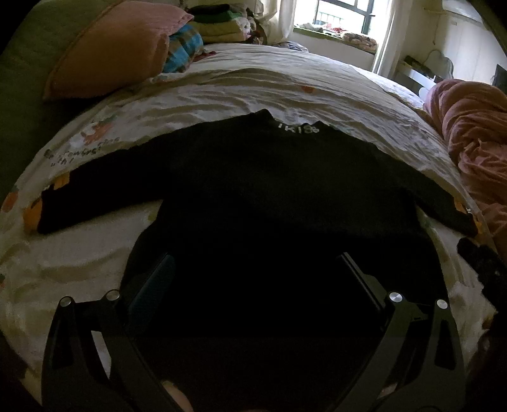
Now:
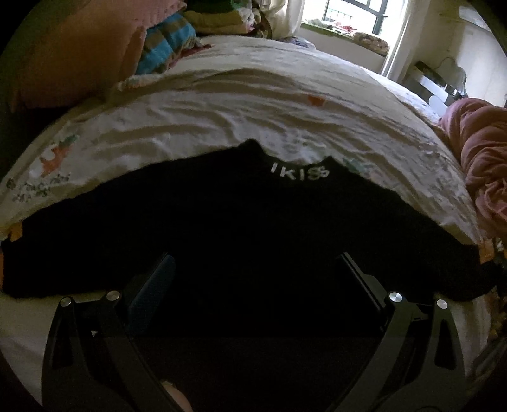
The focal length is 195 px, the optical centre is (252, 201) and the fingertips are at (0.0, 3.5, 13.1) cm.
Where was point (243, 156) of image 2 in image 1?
[258, 117]
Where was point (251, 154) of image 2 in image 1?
[264, 117]
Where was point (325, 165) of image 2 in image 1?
[316, 126]
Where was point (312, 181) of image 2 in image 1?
[307, 133]
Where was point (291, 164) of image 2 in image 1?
[291, 125]
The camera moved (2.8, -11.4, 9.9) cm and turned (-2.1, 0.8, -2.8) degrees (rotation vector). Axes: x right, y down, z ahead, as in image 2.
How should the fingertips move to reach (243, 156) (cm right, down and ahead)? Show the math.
In image 1: (258, 117)
Lens distortion: too large to triangulate
Depth by eye ≈ 25.0 cm
Right of the camera = (x - centre x) × depth / focal length = (243 - 252) × 25.0 / 195 = -1.2 cm
Down from the camera = (y - centre y) × depth / focal length = (156 - 201) × 25.0 / 195 = -5.8 cm
From the fingertips = (right, down, depth) - fingertips = (-1.2, -5.8, 25.0) - (0.0, 3.5, 13.1) = (-1.2, -9.3, 11.9) cm
Between the fingers? no
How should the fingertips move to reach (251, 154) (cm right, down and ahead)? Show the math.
In image 1: (264, 117)
Lens distortion: too large to triangulate
Depth by eye ≈ 25.4 cm
Right of the camera ≈ -0.2 cm
Down from the camera ≈ -6.3 cm
From the fingertips = (right, down, depth) - fingertips = (-0.2, -6.3, 25.4) - (0.0, 3.5, 13.1) = (-0.2, -9.8, 12.3) cm
Between the fingers? no
